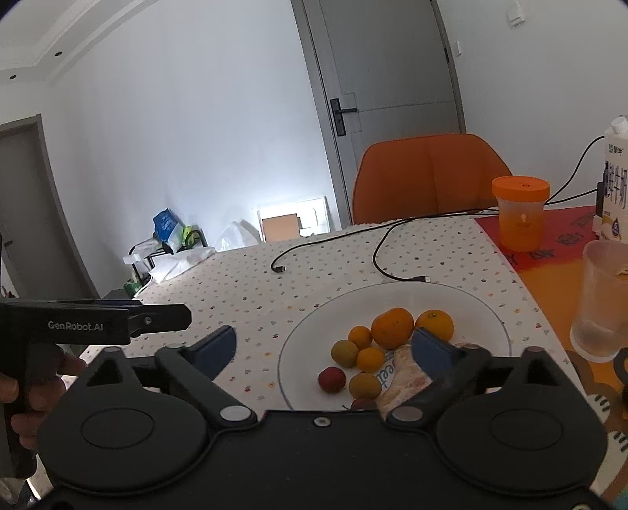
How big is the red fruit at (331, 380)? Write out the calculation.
Physical span ~ 2.5 cm
Opposite edges: (320, 388), (344, 372)
Apparent span = sqrt((344 - 320)**2 + (388 - 372)**2) = 29 px
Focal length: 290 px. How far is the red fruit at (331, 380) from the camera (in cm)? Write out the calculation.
Depth = focal length * physical span / apparent span = 290 * 2.5 / 29 = 25.0 cm
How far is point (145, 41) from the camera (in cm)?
138.0
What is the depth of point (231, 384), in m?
0.283
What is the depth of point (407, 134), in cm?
158.9
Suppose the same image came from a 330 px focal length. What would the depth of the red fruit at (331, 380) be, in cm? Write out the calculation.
Depth = focal length * physical span / apparent span = 330 * 2.5 / 29 = 28.4 cm
